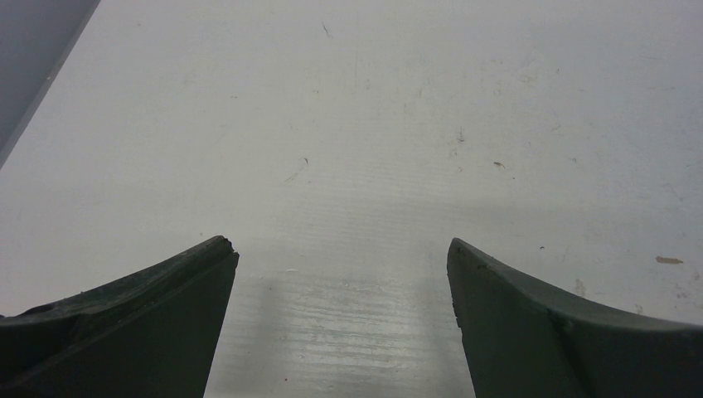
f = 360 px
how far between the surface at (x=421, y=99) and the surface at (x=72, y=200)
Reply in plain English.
Around 0.223 meters.
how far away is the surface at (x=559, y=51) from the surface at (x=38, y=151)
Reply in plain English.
The distance is about 0.356 meters.
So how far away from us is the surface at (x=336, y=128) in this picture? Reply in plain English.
Its depth is about 0.228 meters.
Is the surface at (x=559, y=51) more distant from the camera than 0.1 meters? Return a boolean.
True
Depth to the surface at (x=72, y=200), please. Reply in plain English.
0.209 meters from the camera.
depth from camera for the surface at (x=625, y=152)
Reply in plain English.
Close to 0.213 meters.
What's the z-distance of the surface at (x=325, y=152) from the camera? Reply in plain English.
0.221 meters, roughly.
